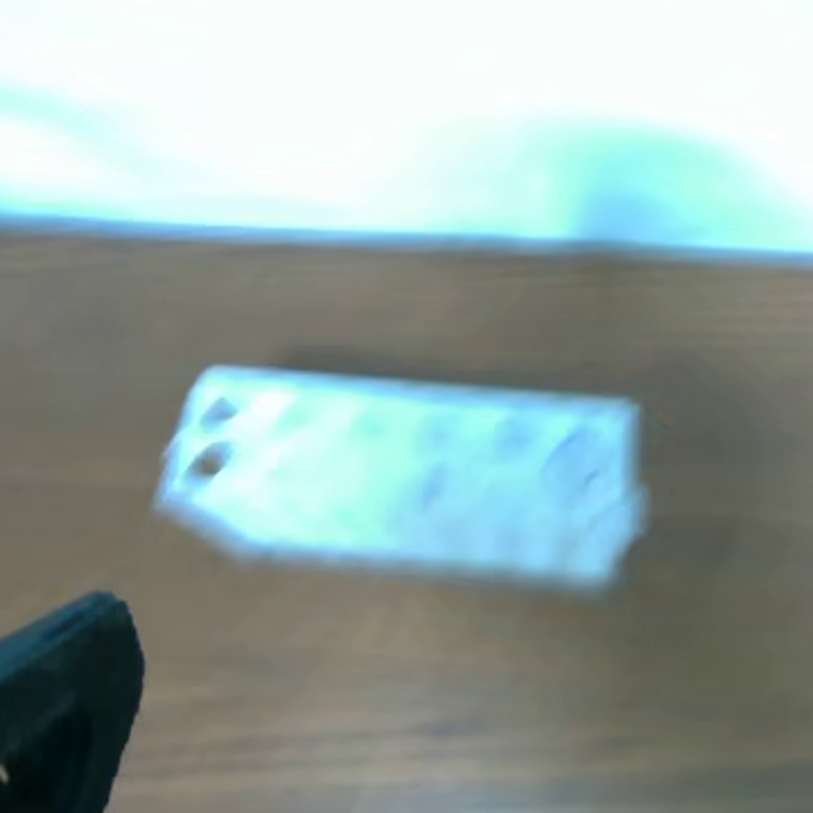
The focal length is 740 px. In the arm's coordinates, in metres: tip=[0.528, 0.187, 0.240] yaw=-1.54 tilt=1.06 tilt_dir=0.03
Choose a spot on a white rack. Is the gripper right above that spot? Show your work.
White rack: pixel (405, 479)
Where the gripper would land: (532, 734)
Offset right in the picture ≈ -0.048 m
Offset up in the picture ≈ 0.086 m
Picture right, in the arm's axes = (cos(yaw), sin(yaw)) = (cos(-1.54), sin(-1.54)) = (0.031, -1.000)
Picture up, in the arm's axes = (-sin(yaw), cos(yaw)) = (1.000, 0.031)
Move = offset right · picture right + offset up · picture up = -0.048 · (0.031, -1.000) + 0.086 · (1.000, 0.031) = (0.085, 0.051) m
New position = tip + move = (0.528, 0.187) + (0.085, 0.051) = (0.613, 0.238) m
Length of the move = √(0.085² + 0.051²) = 0.099 m
Lined up (within 0.02 m)? 0.099 ≥ 0.02, so no
